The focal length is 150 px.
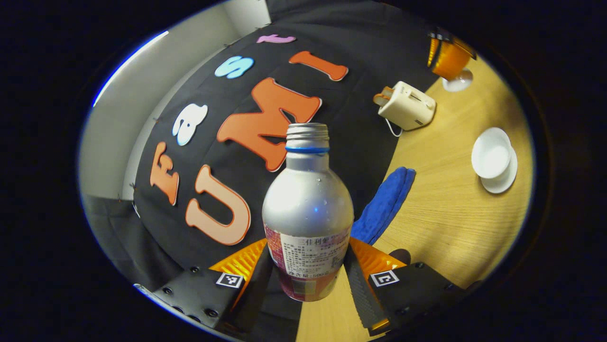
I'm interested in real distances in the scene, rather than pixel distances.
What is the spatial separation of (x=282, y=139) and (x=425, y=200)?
425 millimetres

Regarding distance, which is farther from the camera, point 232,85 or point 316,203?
point 232,85

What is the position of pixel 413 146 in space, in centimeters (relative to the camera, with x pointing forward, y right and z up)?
(36.9, 33.9, 9.7)

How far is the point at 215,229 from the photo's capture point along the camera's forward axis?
0.432 m

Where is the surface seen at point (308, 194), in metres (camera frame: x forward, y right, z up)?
(0.079, 0.003, -0.012)

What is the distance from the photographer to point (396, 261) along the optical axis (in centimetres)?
7.3

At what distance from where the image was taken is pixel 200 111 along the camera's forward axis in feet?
1.565

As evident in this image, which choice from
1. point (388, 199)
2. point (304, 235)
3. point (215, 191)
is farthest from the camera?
point (215, 191)

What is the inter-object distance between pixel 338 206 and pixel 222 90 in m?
0.694

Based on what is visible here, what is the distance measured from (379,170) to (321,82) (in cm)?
43.8

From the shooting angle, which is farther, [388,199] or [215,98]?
[215,98]

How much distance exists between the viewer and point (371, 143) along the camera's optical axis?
0.487 m

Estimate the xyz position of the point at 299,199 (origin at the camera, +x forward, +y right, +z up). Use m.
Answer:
(0.078, -0.002, -0.015)

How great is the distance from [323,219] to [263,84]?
0.611 meters

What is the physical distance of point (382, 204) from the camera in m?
0.338

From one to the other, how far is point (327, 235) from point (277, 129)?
0.445 meters

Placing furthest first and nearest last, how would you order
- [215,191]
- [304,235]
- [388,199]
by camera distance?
[215,191], [388,199], [304,235]

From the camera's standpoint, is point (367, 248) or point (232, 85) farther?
point (232, 85)

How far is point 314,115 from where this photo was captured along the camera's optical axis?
47.7 cm

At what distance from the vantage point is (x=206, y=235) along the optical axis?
432 millimetres

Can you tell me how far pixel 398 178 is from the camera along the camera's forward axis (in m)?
0.326

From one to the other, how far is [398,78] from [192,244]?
1.257 metres

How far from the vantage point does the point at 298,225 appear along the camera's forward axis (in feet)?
0.244
